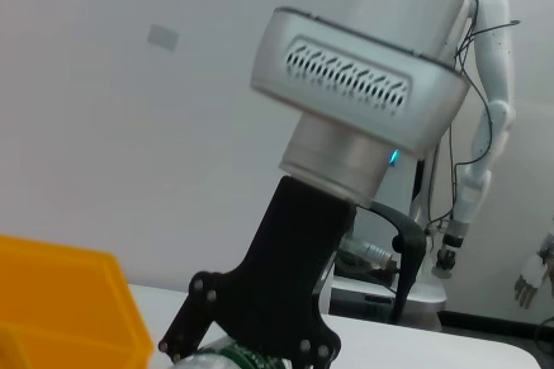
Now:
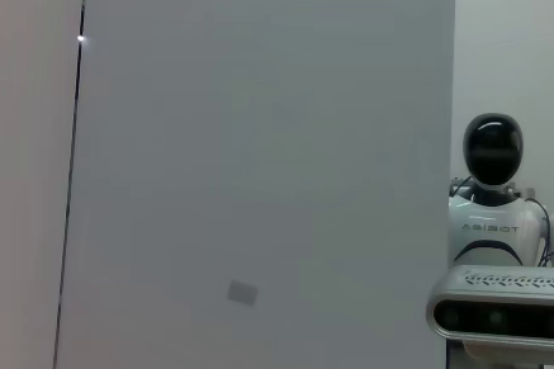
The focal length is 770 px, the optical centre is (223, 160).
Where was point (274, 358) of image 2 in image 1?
[191, 102]
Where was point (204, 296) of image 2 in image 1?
[123, 39]
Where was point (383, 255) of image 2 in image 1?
[305, 4]
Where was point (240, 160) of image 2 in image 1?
out of view
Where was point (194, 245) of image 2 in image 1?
out of view
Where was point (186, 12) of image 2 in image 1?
out of view
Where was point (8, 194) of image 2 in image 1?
out of view
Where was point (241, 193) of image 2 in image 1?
out of view
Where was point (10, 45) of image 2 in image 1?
out of view
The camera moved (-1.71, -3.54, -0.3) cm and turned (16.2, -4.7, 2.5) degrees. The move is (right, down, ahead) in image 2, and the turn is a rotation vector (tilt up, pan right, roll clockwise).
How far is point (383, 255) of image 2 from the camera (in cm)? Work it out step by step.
Match in image 1: (305, 4)
Lens distortion: small
Corrected for the turn = (305, 4) rotated by (-16.2, 4.7, -2.5) degrees = (366, 219)
Parallax in y = 219 - 255 = -36 px
Pixels from centre = 219 - 160 = 59 px
Depth = (focal length * move down - pixels from centre * move ahead) / parallax = (770 * (-3.54) - 59 * (-0.3)) / (-36) = (-2725.8 - (-17.7)) / (-36) = -2708.1 / (-36) = 75.2 cm
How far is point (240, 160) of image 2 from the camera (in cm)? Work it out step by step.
Match in image 1: out of view, so can't triangulate
Depth: about 79.9 cm
